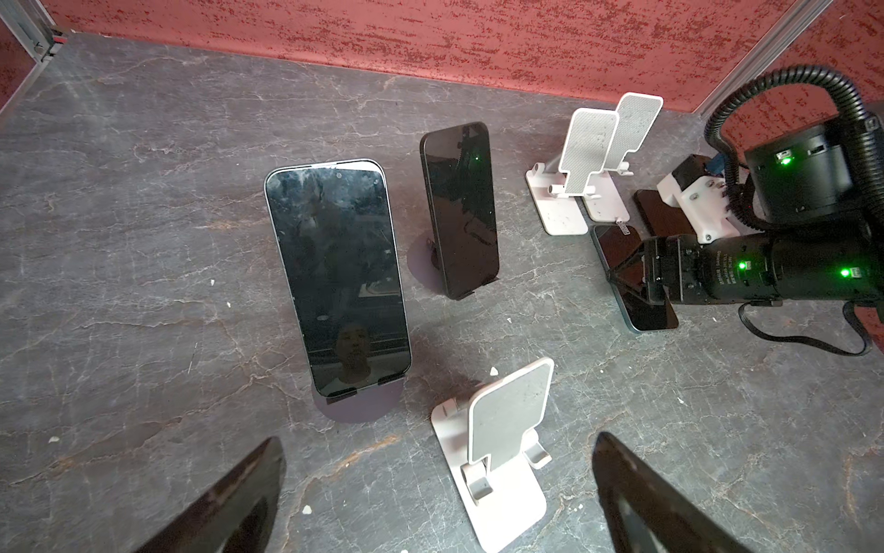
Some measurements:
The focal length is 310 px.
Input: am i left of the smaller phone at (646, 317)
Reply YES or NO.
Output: YES.
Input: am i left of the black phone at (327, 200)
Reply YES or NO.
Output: NO.
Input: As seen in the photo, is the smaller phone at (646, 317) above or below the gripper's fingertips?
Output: Above.
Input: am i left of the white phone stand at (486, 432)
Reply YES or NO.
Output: YES.
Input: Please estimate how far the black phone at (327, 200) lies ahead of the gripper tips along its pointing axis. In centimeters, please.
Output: Approx. 12.9 cm.
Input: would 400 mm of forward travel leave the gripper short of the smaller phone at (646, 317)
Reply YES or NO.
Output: NO.
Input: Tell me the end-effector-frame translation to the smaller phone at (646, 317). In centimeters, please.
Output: 25.9 cm right, 12.8 cm down, 25.5 cm forward.
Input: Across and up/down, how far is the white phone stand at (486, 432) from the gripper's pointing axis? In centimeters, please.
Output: 3.2 cm right, 8.7 cm down.
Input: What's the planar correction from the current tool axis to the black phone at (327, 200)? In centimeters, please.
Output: 6.6 cm left, 4.0 cm up.
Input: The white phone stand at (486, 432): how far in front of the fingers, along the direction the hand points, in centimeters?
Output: Approx. 7.5 cm.
